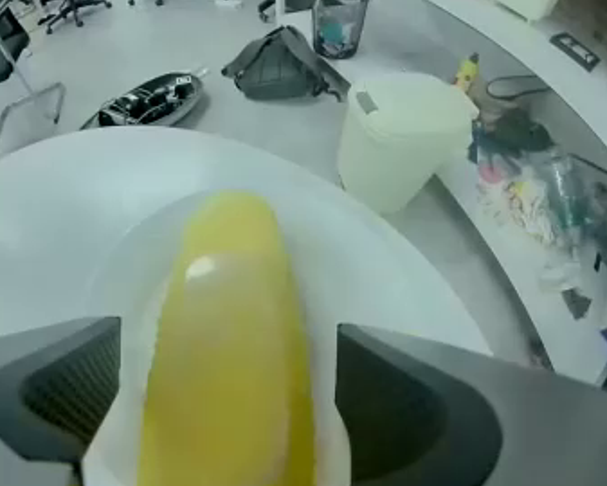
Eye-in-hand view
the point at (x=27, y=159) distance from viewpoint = 12 centimetres.
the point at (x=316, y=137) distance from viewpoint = 101 centimetres.
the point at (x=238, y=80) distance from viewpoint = 104 centimetres.
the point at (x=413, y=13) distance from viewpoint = 110 centimetres.
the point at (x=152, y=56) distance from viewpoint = 117 centimetres.
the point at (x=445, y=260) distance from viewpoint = 87 centimetres.
